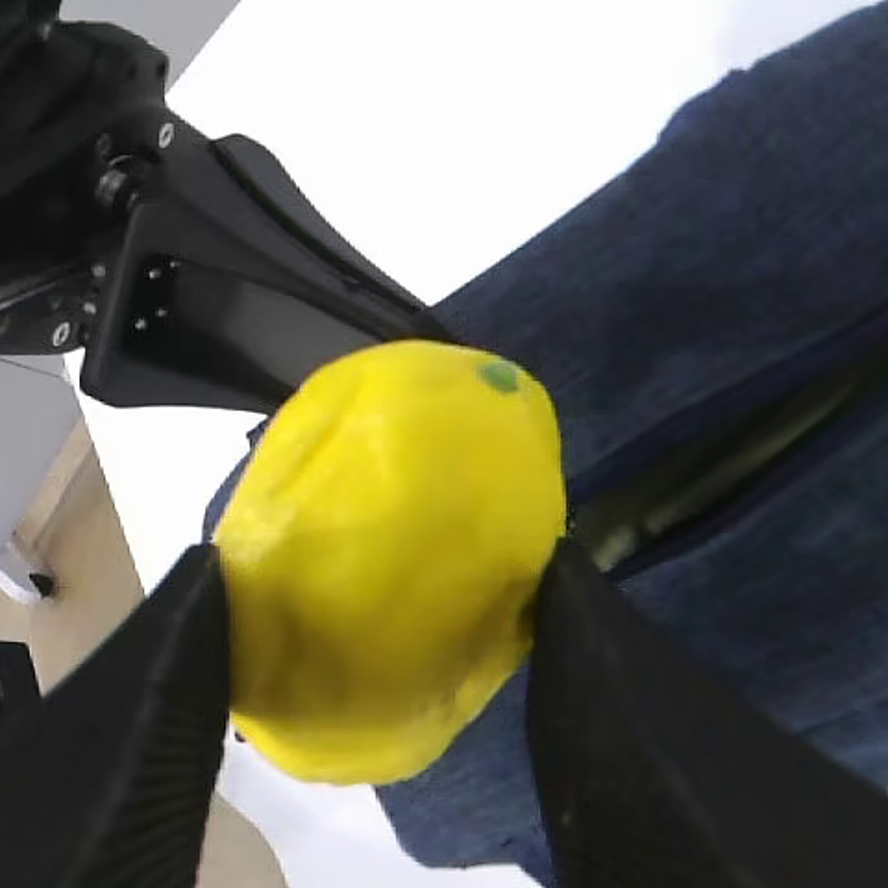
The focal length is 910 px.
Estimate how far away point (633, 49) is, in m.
0.411
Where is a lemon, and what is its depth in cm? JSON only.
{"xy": [391, 528], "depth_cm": 11.0}
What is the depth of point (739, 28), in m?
0.382
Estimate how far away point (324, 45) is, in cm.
54.4
